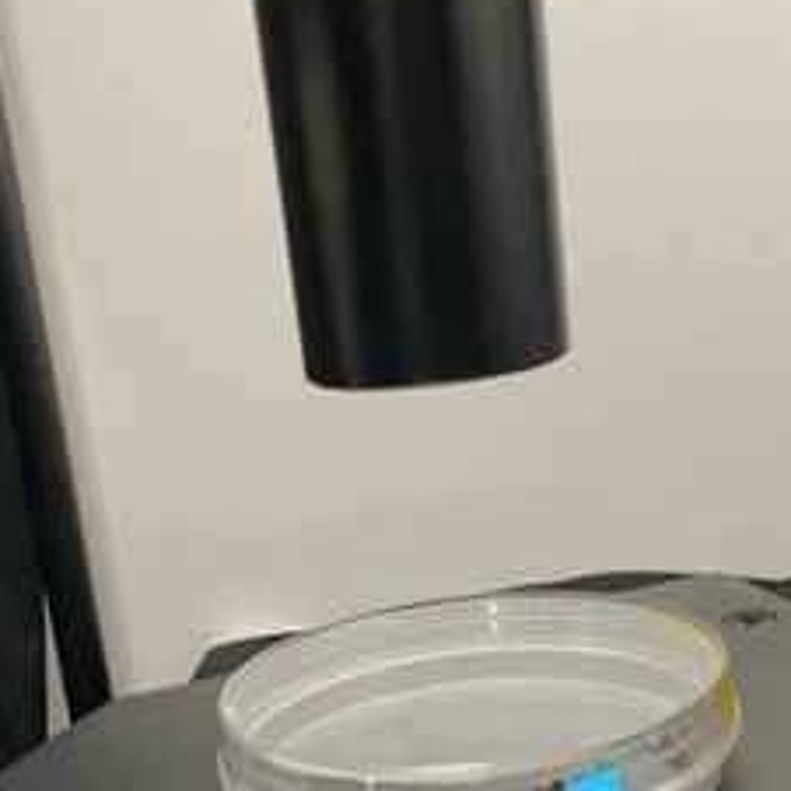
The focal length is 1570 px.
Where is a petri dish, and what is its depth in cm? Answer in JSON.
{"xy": [379, 726], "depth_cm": 26.8}
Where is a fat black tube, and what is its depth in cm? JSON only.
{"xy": [400, 29], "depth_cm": 22.4}
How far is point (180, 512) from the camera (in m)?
0.953
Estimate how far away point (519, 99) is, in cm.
23.4
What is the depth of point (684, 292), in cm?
92.9
